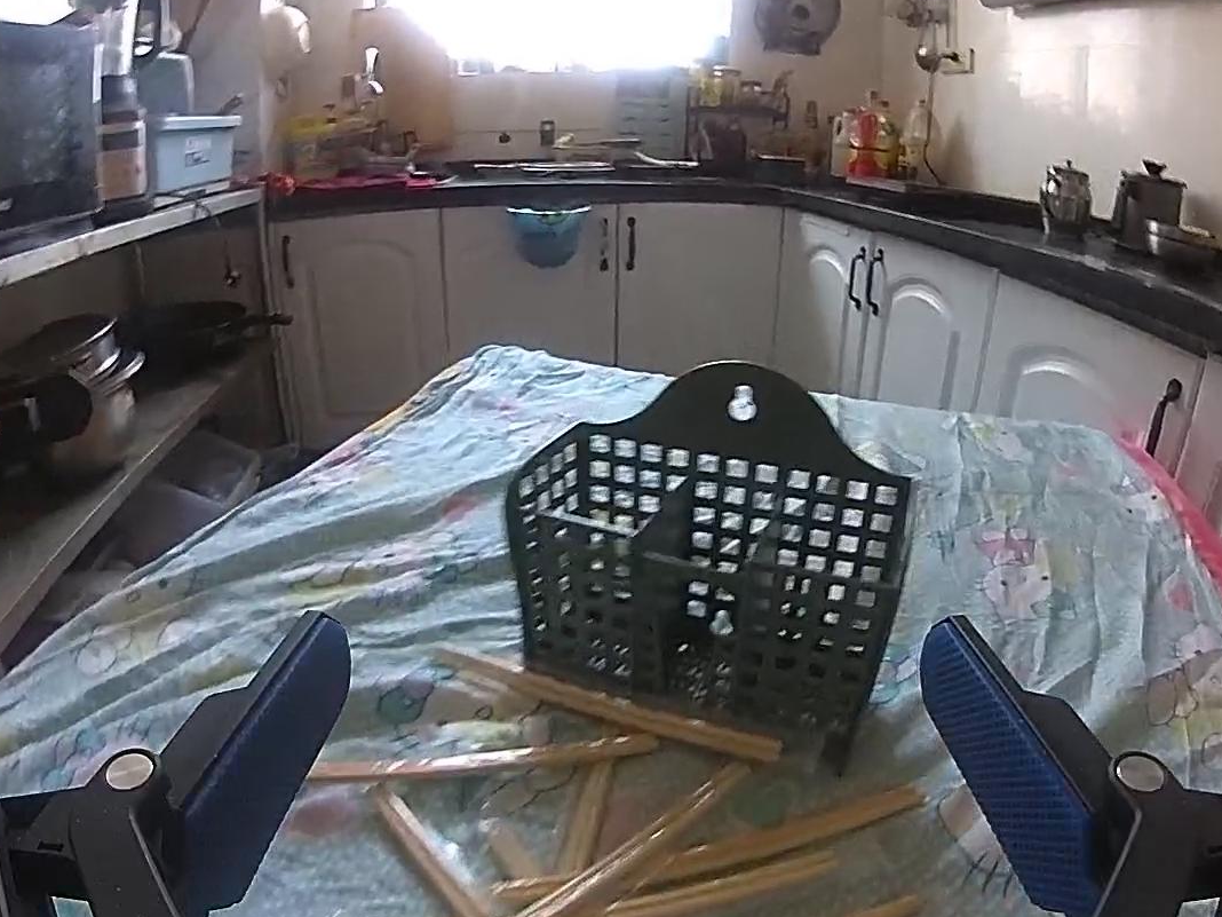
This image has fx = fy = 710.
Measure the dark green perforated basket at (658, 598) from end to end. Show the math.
True size: about 16.8 cm
Opposite edges: (654, 700), (762, 368)
Size in the image = sqrt((762 - 654)^2 + (700 - 368)^2) = 349 px
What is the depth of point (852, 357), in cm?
141.2
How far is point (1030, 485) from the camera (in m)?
0.550
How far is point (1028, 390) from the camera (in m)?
0.875
